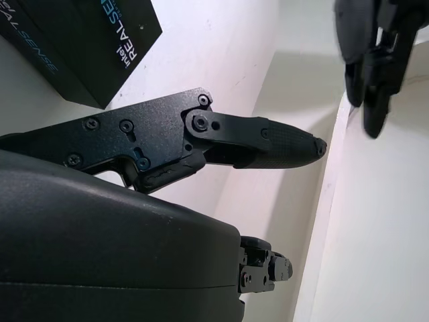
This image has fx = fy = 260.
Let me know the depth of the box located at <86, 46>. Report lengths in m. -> 0.172
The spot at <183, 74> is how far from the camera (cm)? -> 38.4
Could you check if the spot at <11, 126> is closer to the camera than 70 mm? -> No
